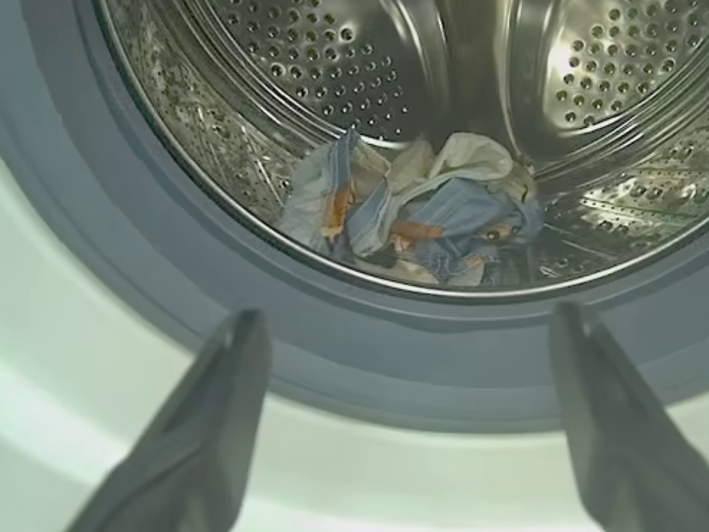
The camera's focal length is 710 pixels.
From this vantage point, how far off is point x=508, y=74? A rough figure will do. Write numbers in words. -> Fifty-two centimetres.
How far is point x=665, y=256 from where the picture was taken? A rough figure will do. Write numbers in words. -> Thirty centimetres.
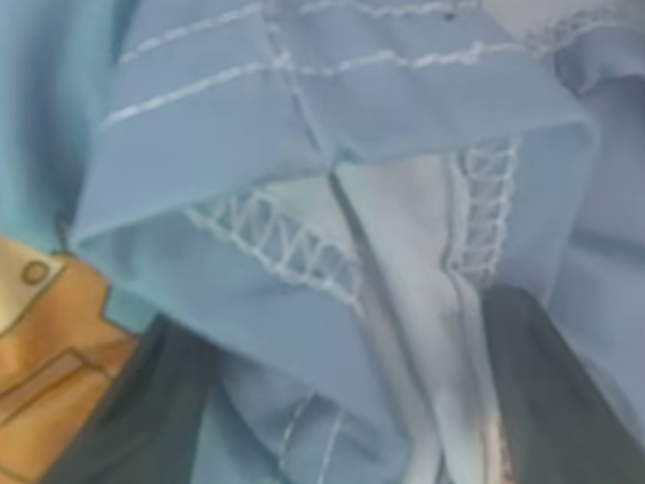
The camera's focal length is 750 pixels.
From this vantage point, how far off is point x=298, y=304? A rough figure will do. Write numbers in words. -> Eight centimetres.
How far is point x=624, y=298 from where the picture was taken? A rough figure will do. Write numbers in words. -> Nine centimetres.
